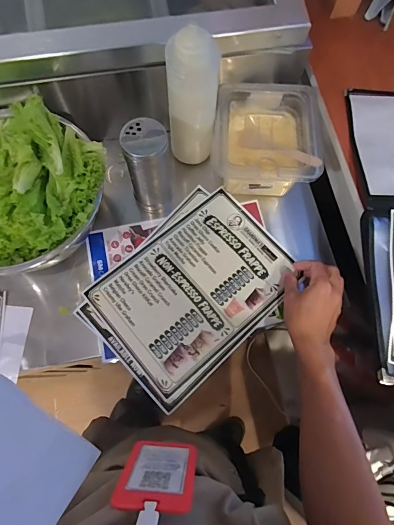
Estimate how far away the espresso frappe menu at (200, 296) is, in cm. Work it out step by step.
Endpoints: (119, 358), (264, 229)
True size ≈ 30.9 cm
Apparent size = √((264 - 119)² + (358 - 229)²) = 194 px
Focal length ≈ 340 px
Depth = focal length · true size / apparent size = 340 · 30.9 / 194 = 54.2 cm
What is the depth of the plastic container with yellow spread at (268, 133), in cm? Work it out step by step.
Endpoints: (267, 84), (267, 196)
True size ≈ 18.6 cm
Apparent size = 196 - 84 = 112 px
Depth = focal length · true size / apparent size = 340 · 18.6 / 112 = 56.5 cm
